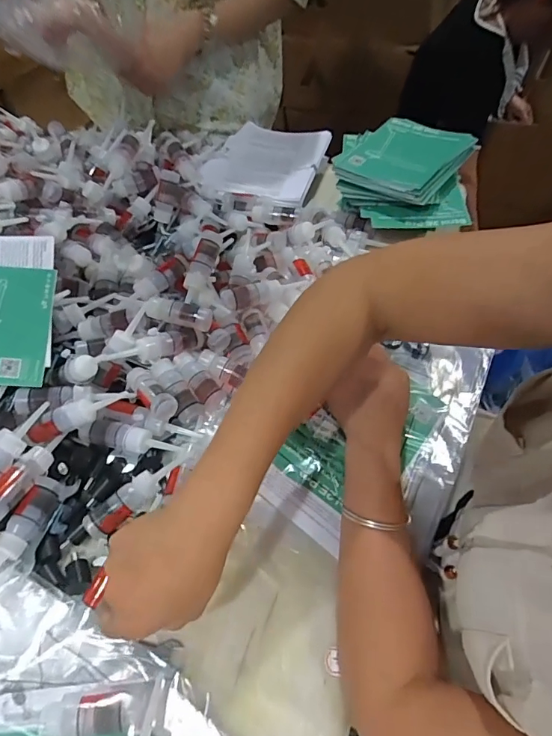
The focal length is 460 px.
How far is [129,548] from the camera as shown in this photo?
32.6cm

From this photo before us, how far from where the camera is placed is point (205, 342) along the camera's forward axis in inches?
20.36

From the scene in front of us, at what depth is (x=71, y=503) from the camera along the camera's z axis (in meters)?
0.43

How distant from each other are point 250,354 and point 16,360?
239 mm

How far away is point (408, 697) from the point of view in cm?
30.8

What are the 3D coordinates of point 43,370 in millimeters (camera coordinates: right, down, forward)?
(-232, 3, 458)

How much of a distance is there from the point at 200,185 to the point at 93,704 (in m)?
0.64

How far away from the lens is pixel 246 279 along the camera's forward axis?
1.831ft

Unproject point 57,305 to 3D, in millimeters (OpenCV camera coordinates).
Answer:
(-241, -69, 508)

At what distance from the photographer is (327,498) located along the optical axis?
1.459 feet

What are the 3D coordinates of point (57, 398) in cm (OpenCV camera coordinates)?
(-21.5, 3.0, 45.3)

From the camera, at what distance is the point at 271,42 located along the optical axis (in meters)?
0.87

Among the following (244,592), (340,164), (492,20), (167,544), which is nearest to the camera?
(167,544)

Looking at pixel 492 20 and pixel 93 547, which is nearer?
pixel 93 547

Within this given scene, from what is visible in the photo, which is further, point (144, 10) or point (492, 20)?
point (492, 20)

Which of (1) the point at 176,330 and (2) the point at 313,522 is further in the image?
(1) the point at 176,330

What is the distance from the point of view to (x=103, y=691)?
348mm

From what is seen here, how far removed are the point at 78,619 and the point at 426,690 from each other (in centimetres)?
27.4

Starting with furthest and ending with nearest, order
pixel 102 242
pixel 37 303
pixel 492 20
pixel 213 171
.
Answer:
pixel 492 20 → pixel 213 171 → pixel 102 242 → pixel 37 303

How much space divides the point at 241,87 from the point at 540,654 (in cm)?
88.2

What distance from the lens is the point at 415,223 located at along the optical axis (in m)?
0.61

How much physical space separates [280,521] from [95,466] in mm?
189

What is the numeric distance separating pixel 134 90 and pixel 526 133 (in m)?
1.03
